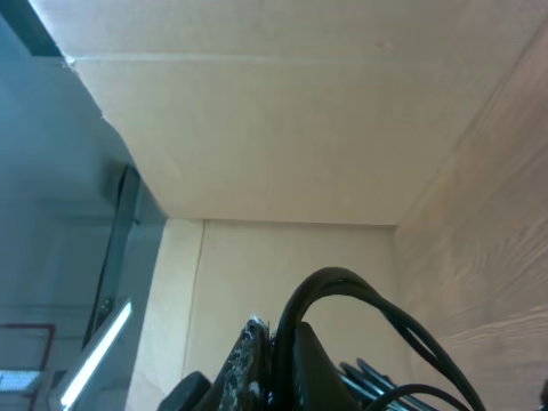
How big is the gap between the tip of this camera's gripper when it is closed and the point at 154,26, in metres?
0.59

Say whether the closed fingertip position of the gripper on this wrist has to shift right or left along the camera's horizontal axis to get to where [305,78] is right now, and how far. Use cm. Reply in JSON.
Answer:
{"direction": "right", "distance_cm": 5.2}

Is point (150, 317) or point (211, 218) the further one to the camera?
point (211, 218)

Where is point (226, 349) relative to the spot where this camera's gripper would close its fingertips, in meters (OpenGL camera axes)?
(-0.141, -0.389, -0.998)

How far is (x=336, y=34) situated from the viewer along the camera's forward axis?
0.56 meters

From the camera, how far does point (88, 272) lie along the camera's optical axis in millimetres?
3238

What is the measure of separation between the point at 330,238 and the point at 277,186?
0.35m

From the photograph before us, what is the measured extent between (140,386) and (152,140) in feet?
2.20

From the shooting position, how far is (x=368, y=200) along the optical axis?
1057 mm

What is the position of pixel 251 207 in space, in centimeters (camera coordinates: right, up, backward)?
(-6.6, -0.5, -112.9)

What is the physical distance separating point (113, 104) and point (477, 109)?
0.70 m

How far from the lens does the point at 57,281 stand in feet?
10.44

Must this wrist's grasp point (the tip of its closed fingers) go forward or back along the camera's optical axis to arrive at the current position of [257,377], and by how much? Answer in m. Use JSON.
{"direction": "back", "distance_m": 0.030}

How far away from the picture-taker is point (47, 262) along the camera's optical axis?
3.12 meters

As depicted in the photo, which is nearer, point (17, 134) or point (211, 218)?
point (211, 218)

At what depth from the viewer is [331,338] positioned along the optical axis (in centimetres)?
112.2

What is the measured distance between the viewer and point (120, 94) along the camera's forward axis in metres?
0.70

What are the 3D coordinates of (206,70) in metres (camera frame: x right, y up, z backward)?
(-0.116, 0.233, -0.640)

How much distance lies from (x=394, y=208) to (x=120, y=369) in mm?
2778

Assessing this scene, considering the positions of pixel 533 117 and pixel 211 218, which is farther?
pixel 211 218

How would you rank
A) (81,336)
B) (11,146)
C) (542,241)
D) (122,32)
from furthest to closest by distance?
1. (81,336)
2. (11,146)
3. (122,32)
4. (542,241)

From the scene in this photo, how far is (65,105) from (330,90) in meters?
3.09

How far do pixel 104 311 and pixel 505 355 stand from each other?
10.299ft

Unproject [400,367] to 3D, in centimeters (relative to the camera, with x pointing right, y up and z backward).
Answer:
(37.7, -48.1, -108.8)

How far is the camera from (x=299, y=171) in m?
0.93

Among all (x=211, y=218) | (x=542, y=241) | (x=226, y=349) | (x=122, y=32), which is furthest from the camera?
(x=211, y=218)

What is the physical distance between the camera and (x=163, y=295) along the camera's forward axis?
1.16 meters
